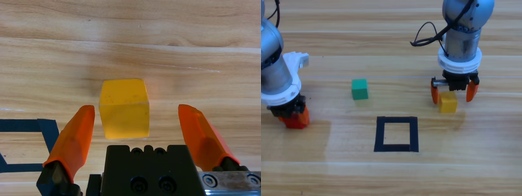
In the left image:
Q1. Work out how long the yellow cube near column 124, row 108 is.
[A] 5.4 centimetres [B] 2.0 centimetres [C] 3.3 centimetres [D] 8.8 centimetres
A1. [A]

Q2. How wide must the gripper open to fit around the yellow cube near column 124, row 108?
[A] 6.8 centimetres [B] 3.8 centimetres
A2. [B]

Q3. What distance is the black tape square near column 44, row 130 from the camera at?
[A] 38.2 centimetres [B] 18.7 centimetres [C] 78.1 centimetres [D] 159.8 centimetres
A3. [B]

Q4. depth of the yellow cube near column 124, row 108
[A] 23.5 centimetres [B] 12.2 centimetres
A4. [B]

